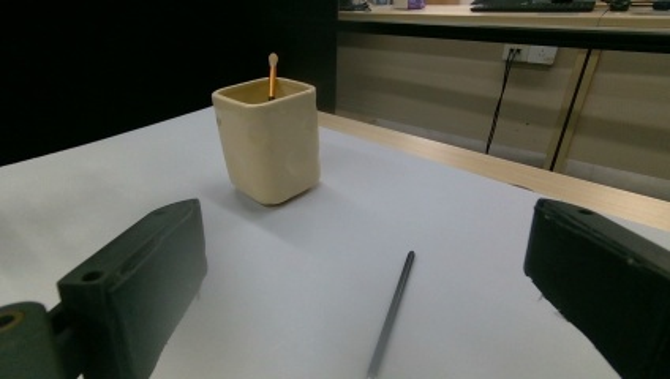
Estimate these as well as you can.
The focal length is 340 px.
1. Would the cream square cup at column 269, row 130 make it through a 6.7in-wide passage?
Yes.
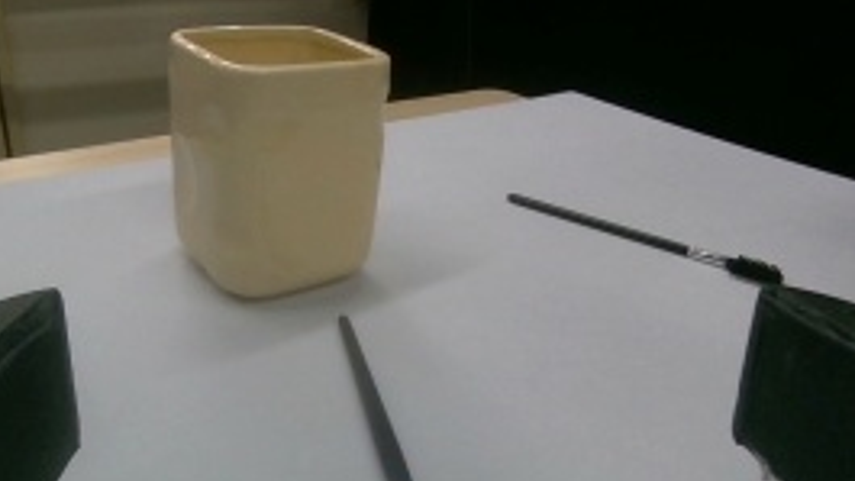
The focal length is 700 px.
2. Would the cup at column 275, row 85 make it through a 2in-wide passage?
No.
